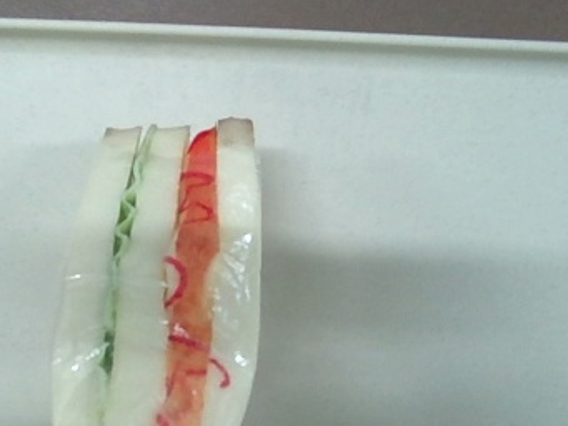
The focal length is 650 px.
depth from camera for the spot at pixel 274,188
Report lengths in m.
0.25 meters

What is the true 3D distance from the spot at pixel 550,175 to the spot at pixel 367,70, in m?
0.08 meters

Give me the depth of the spot at pixel 104,393. Report lengths in m.
0.14 meters

Estimate the camera's range to the spot at pixel 232,230. Report lengths in m.
0.17 meters

